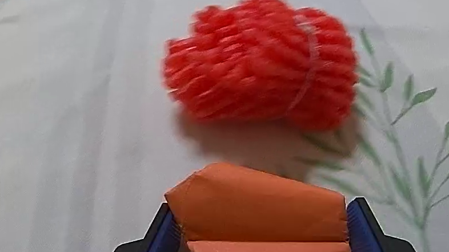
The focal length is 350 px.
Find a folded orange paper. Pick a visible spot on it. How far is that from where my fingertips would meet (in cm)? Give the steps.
Where the fingertips would meet: pixel (262, 214), depth ≈ 13.1 cm
Folded orange paper: pixel (257, 216), depth ≈ 10.8 cm
Ahead = object depth − fingertip depth = 10.8 − 13.1 = -2.3 cm
Right of the fingertips ≈ -0.1 cm
Down from the fingertips ≈ -0.5 cm
Total distance = √(ahead² + right² + down²) = √((-2.3)² + (-0.1)² + (-0.5)²) = 2.4 cm
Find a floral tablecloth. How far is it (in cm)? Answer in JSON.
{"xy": [29, 110], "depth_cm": 16.3}
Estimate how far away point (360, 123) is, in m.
0.16
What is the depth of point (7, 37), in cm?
20.6
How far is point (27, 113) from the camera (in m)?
0.16
